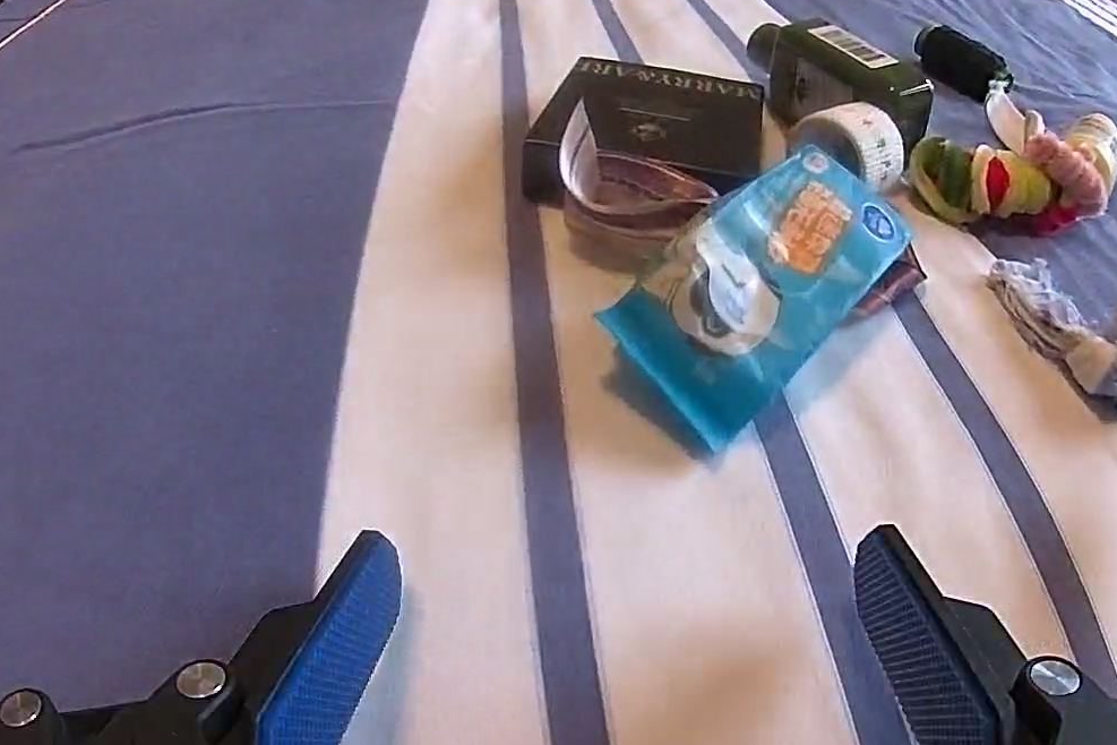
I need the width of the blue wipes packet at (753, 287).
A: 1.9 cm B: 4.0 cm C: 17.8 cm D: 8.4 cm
B
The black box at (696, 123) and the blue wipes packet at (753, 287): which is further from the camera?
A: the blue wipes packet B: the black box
B
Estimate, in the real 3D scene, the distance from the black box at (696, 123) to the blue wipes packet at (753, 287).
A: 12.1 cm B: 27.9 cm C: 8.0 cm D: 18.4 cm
C
